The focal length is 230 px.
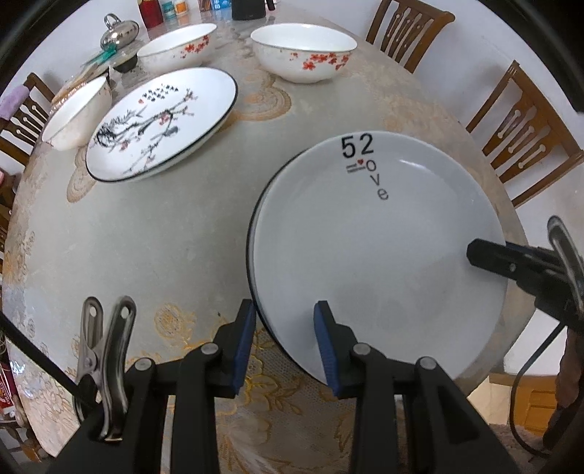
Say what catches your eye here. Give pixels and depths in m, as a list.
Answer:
- table (145, 233): 0.162 m
- plum-branch plate (160, 120): 0.191 m

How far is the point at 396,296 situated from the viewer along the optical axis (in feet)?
0.438

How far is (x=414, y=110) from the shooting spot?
0.720 feet

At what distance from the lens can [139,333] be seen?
13.9 centimetres

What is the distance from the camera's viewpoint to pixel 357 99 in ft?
0.712

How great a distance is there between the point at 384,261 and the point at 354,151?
0.267 feet

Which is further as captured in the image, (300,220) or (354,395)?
(300,220)

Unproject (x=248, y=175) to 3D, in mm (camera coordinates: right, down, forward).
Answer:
(-29, -61, 178)

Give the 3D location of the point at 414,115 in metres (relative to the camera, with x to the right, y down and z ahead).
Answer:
(0.172, -0.174, 0.216)

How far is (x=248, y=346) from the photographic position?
91 mm

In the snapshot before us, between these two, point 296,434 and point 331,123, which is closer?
point 296,434

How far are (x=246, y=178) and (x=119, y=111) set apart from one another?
8.21 inches

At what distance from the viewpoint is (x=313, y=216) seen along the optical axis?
140 mm

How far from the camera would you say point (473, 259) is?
0.112 meters

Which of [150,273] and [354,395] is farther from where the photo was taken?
[150,273]

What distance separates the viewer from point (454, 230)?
0.134m

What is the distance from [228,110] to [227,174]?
57 millimetres

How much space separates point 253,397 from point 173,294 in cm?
9.3
